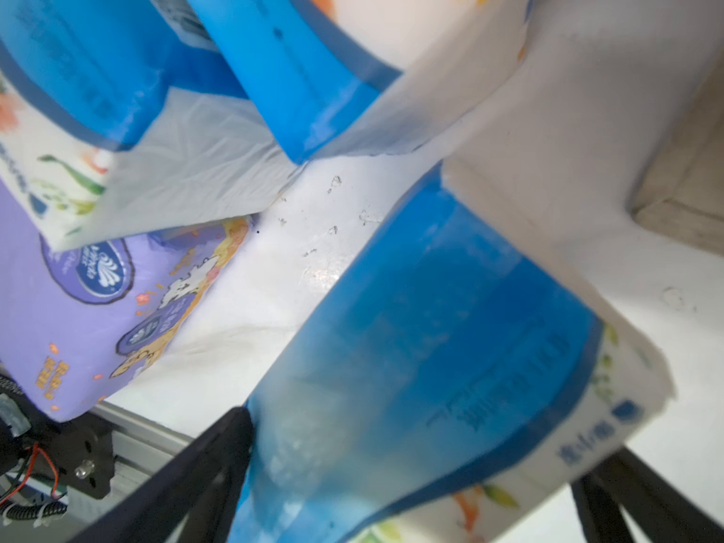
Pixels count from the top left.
[request] How should the jaws travel relative to themselves to get to the blue-and-white pack seen at x=111, y=117?
(A) left: 67 mm; down: 81 mm; forward: 13 mm
(B) left: 67 mm; up: 81 mm; forward: 13 mm
(C) right: 67 mm; up: 81 mm; forward: 13 mm
(D) right: 67 mm; down: 81 mm; forward: 13 mm
[reply] (B)
